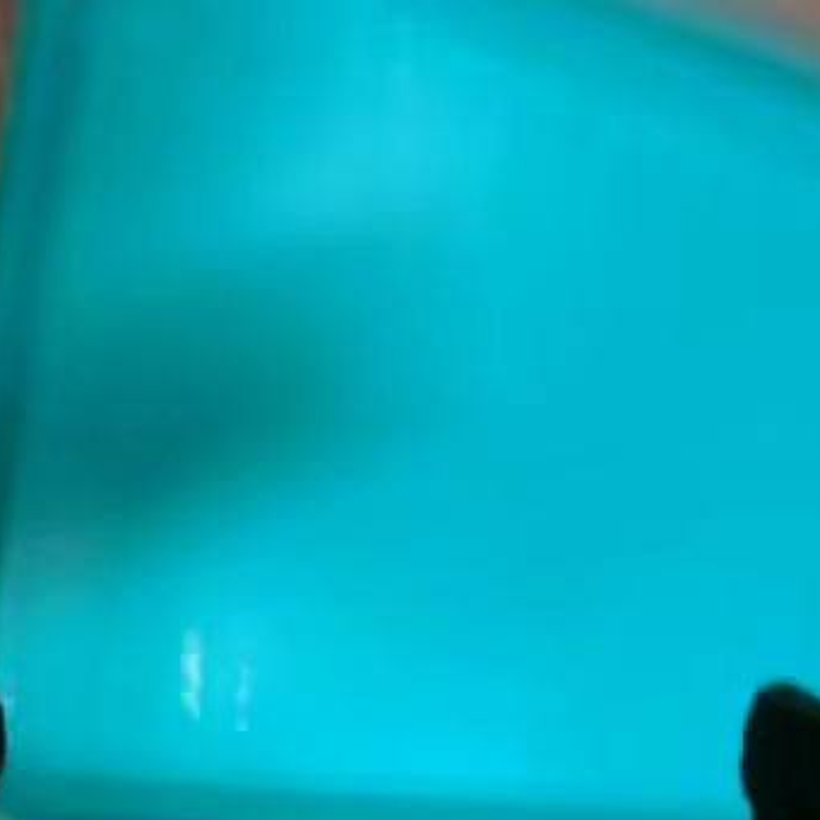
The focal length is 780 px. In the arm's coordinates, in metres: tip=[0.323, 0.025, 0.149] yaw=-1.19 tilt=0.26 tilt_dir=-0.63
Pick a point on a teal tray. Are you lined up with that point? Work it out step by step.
Teal tray: at (518, 412)
Spot straight below the gripper: (262, 390)
Error right in the picture ≈ 0.084 m
Error up in the picture ≈ -0.011 m
Picture right, in the arm's axes = (cos(yaw), sin(yaw)) = (cos(-1.19), sin(-1.19)) = (0.372, -0.928)
Picture up, in the arm's axes = (-sin(yaw), cos(yaw)) = (0.928, 0.372)
Move = error right × picture right + error up × picture up = 0.084 × (0.372, -0.928) + (-0.011) × (0.928, 0.372) = (0.021, -0.082) m
Target = tip + move = (0.323, 0.025) + (0.021, -0.082) = (0.344, -0.057) m
Distance to move = √(0.021² + (-0.082)²) = 0.085 m
Lined up (within 0.02 m)? 0.085 ≥ 0.02, so no
